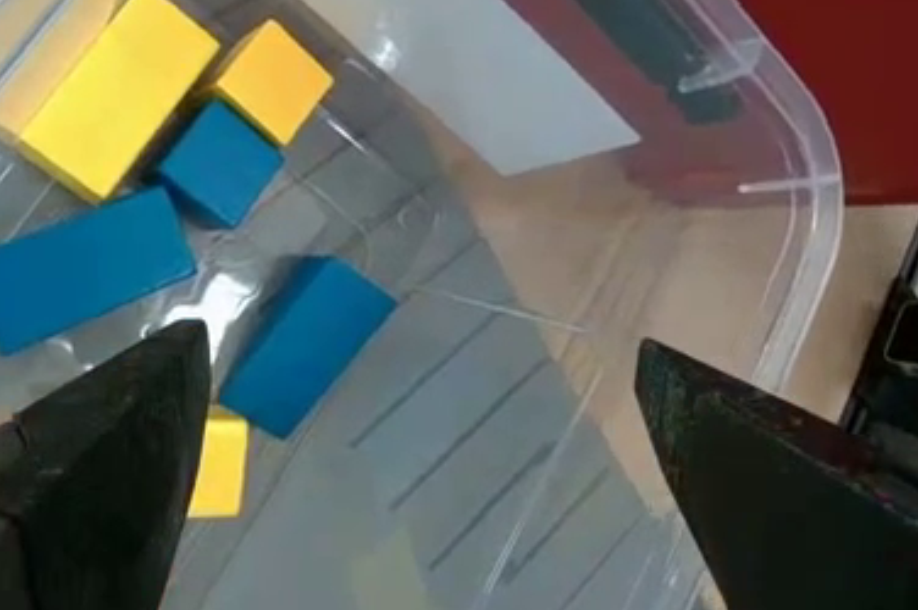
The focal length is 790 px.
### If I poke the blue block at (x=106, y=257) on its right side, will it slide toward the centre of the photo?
no

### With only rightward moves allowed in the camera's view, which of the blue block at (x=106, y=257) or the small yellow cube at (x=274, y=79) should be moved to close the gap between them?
the blue block

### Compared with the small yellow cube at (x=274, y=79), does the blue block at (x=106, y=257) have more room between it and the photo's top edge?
yes

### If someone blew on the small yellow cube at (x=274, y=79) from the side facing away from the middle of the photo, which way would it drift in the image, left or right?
right

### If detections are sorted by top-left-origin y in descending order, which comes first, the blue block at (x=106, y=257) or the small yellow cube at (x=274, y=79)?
the blue block

